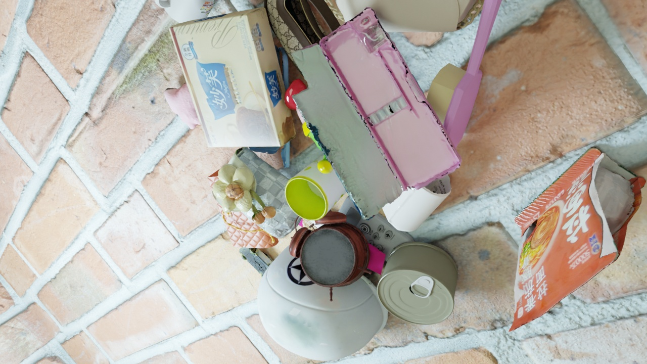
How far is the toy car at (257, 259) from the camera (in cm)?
104.2
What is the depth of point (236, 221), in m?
0.944
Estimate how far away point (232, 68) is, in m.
0.715
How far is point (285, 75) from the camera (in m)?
0.787
